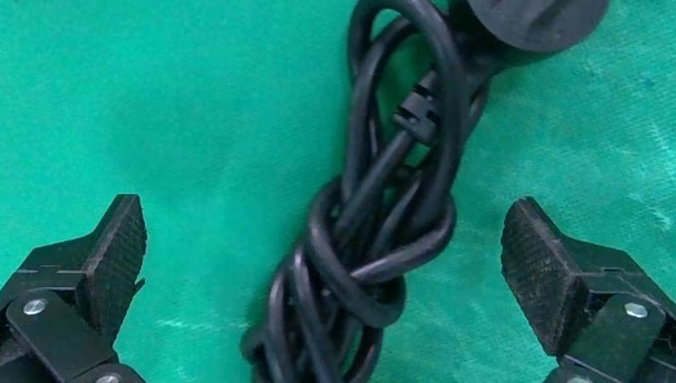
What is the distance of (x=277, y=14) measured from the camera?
0.17 metres

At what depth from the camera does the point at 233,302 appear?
17.8cm

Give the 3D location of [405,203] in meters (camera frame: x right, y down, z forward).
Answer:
(0.018, 0.003, 0.153)

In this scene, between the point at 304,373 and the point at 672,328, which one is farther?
the point at 304,373

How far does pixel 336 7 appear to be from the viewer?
6.46 inches

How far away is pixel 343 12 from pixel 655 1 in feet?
0.27

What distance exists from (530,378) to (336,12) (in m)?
0.12

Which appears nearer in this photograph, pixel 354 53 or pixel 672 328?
pixel 672 328

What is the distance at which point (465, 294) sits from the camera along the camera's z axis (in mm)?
172

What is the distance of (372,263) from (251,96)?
0.205 ft

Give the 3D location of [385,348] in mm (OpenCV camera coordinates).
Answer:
(14, 49, 176)

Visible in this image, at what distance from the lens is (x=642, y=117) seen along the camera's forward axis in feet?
0.53

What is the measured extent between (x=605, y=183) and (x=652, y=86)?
0.094ft

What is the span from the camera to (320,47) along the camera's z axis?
0.17 meters

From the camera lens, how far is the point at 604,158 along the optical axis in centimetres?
16.3

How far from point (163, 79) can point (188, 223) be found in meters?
0.05

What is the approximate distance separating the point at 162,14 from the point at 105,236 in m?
0.07

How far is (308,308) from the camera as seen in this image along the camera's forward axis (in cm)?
15.1

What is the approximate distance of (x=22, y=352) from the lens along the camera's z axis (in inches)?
3.79

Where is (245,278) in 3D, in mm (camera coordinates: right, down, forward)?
(-30, 28, 177)
